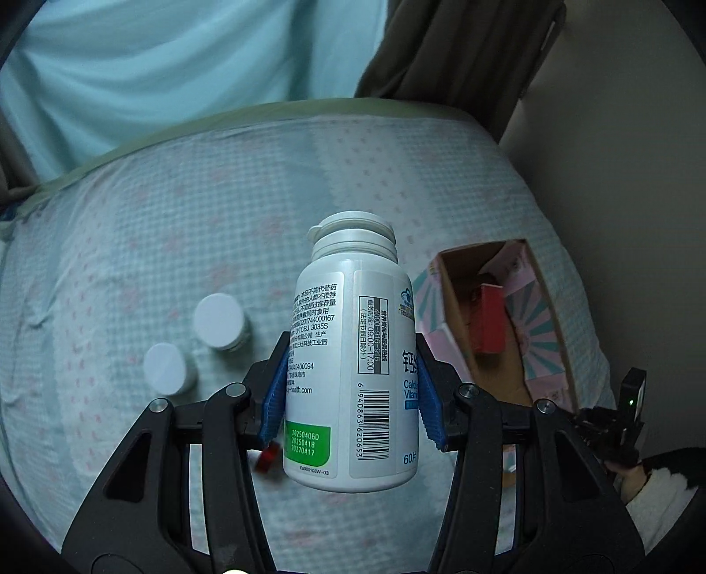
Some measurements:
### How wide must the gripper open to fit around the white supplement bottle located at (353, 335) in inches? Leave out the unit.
1.8

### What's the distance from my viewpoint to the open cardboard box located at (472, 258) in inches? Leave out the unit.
14.1

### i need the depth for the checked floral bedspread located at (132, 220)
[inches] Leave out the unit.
14.6

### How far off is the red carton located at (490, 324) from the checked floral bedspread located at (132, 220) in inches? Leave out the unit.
24.7

